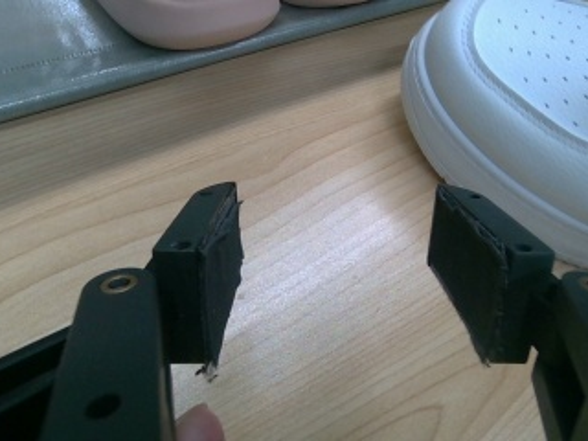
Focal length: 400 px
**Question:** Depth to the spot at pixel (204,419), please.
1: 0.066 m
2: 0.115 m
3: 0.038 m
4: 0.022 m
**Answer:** 2

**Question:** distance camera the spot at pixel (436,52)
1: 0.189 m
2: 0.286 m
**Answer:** 1

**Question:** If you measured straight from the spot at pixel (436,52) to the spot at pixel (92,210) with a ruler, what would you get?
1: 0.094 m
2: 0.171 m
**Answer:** 2

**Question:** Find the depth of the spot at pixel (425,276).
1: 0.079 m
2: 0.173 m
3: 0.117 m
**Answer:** 2

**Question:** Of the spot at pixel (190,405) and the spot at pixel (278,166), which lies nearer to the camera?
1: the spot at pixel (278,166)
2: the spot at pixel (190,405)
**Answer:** 2

